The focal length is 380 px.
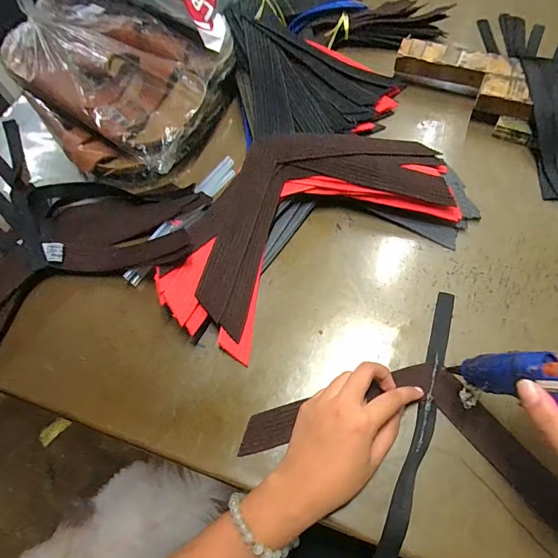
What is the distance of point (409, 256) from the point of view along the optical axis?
404 mm

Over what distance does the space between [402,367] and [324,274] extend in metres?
0.127

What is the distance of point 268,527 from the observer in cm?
27.2

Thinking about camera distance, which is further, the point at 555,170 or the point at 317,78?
the point at 317,78

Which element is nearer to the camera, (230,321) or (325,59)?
(230,321)

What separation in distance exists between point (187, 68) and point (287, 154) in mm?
164

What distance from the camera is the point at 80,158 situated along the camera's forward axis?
0.476 metres

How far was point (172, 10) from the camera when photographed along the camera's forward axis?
1.587 feet

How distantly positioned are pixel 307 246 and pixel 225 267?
9.6cm

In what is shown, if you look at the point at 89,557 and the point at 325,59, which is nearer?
the point at 325,59

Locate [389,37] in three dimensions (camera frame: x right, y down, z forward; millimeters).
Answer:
(165, -353, 572)

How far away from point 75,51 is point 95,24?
45 mm

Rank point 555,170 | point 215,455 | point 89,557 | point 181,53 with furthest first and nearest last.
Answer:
point 89,557 > point 181,53 > point 555,170 > point 215,455

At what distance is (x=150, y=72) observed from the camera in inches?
18.19

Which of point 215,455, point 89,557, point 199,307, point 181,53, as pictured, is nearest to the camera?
point 215,455

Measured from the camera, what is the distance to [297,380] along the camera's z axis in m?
0.355

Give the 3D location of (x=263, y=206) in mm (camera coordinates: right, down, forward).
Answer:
(-15, -76, 410)

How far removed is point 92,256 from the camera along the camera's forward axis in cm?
43.9

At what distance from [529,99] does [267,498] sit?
50.7 cm

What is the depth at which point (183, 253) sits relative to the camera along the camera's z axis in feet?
1.255

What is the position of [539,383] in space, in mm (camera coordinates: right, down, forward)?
(176, 71, 239)

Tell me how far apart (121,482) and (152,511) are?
0.136 m

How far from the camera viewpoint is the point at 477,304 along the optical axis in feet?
1.217
